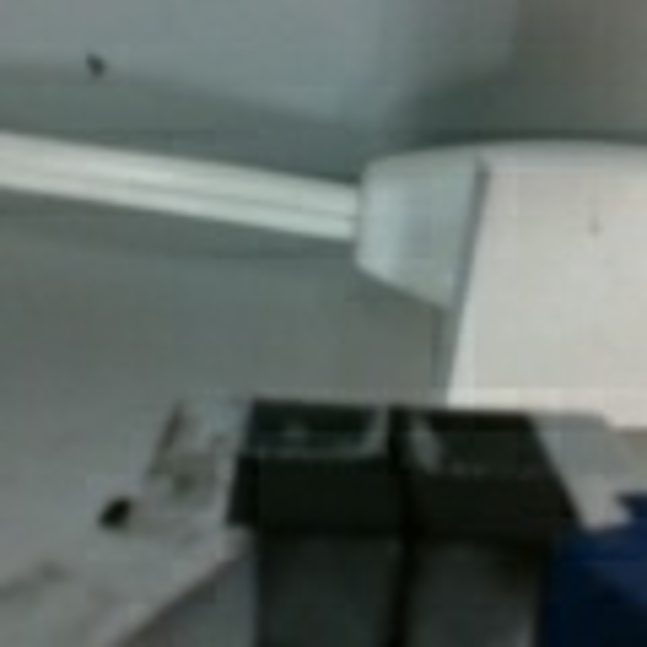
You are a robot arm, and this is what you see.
> Okay, the surface at (574, 342) versus the surface at (56, 336): which one's closer to the camera?
The surface at (574, 342)
> Range to the surface at (584, 56)? Roughly is fine.
4 in
> What's the range from the camera to the surface at (460, 169)? Roughly is fine.
4 in
> How far does the surface at (541, 51) lie from the point of view of this shot? Roughly is fine.
4 in
> depth from camera for the surface at (590, 207)
Roughly is fine.
3 in
> Taking 2 in as the threshold, is the surface at (455, 358) beyond it from the camera? Write 1 for yes and 0 for no.
1
